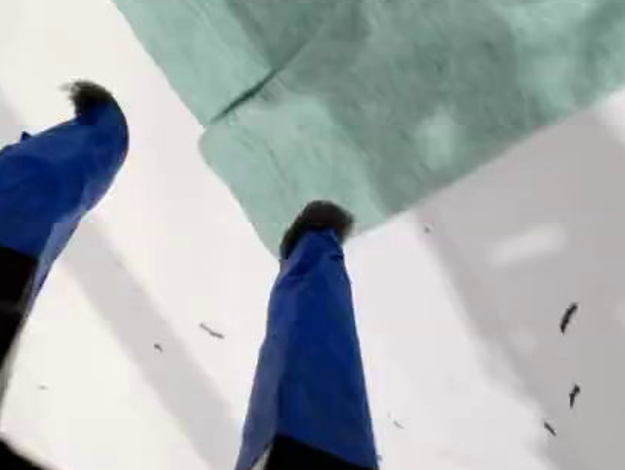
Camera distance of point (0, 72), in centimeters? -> 26.0
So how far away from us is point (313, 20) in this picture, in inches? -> 7.9
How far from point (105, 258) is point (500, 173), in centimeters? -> 16.0
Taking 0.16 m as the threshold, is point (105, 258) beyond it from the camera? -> Yep
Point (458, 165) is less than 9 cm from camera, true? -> Nope
